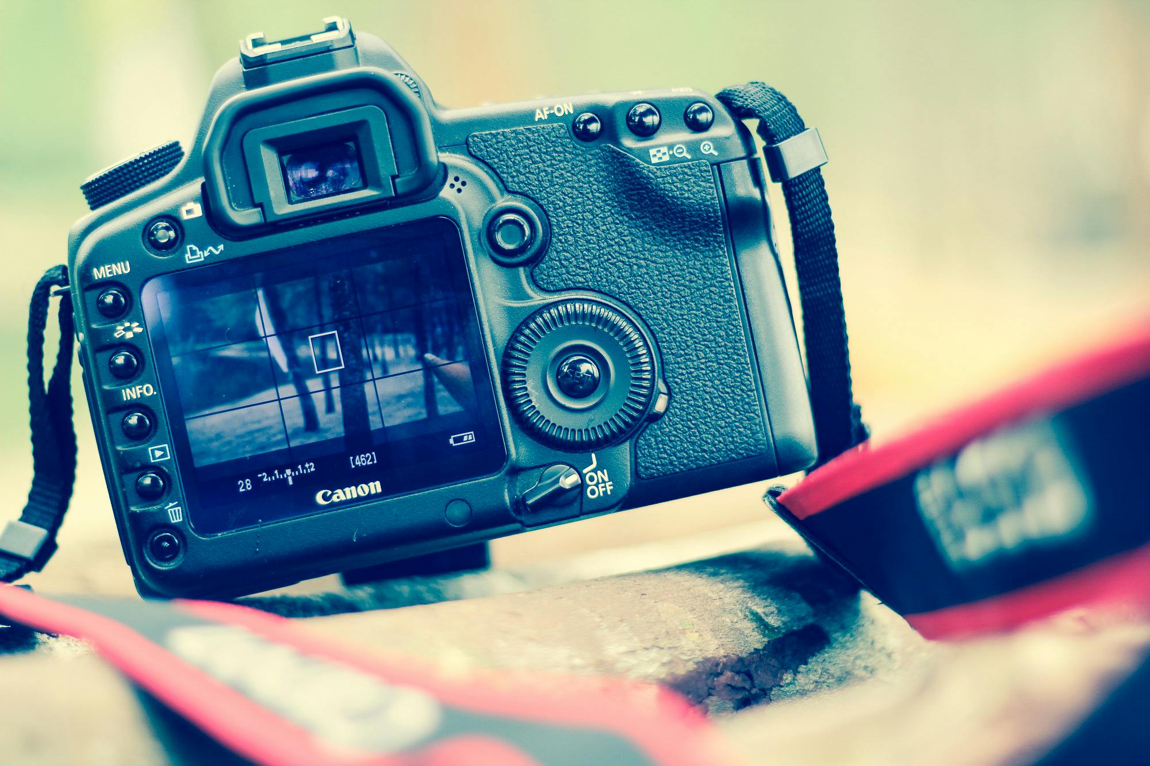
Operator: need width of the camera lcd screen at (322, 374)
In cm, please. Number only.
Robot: 6.8
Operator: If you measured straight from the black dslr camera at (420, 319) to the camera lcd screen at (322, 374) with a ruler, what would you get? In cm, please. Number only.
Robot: 2.3
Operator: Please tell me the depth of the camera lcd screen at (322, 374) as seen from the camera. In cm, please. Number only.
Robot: 27.7
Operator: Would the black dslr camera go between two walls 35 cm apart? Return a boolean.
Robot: true
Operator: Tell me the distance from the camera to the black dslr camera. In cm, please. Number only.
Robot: 27.9
